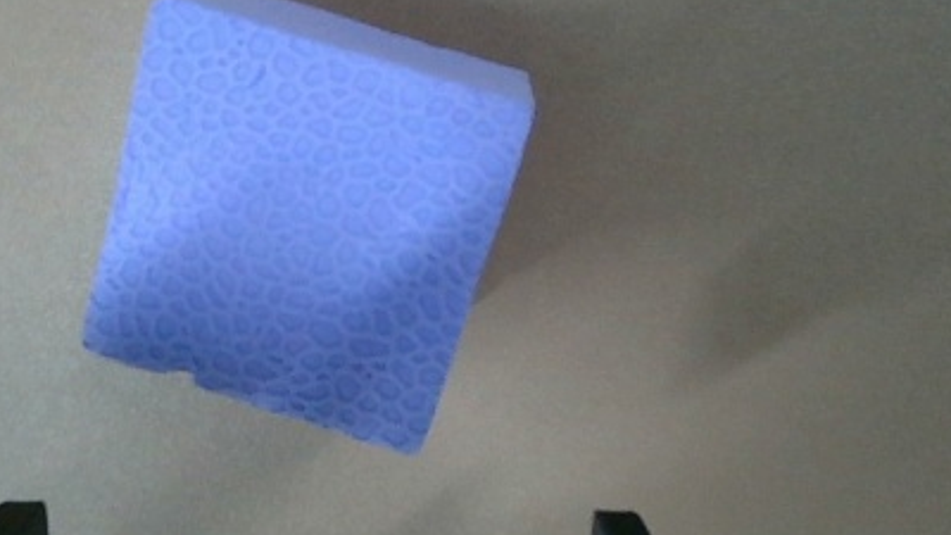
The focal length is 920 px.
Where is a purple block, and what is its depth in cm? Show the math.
Pixel: (319, 162)
Endpoints: (123, 157), (482, 268)
Span in the image = √((482 − 123)² + (268 − 157)²) = 376 px
True span ≈ 5.8 cm
Depth = focal length × true span / span in the image = 920 × 5.8 / 376 = 14.2 cm
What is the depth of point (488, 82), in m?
0.15
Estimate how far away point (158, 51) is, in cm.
13.8
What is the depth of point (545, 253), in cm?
19.9
